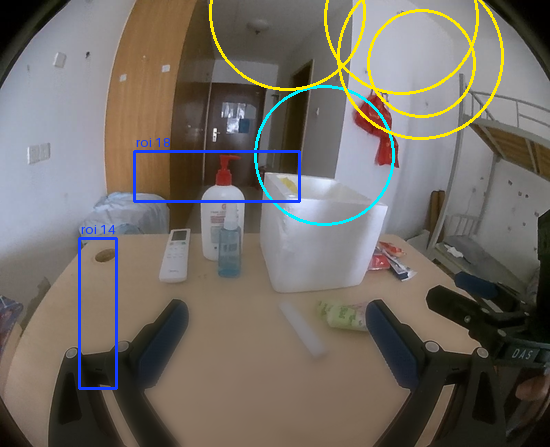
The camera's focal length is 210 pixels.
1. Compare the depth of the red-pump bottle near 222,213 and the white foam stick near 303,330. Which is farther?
the red-pump bottle
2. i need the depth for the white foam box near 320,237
300 mm
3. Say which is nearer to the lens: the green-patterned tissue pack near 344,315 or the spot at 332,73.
the green-patterned tissue pack near 344,315
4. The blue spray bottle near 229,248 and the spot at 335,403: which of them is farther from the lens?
the blue spray bottle near 229,248
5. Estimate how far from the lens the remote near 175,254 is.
367 mm
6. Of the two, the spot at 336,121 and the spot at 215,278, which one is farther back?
the spot at 336,121
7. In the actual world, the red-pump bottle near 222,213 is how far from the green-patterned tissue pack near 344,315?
257 mm
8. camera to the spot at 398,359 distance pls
66 mm
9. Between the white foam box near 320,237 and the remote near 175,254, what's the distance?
263 mm
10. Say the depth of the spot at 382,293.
361 mm
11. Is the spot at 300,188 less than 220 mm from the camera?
no
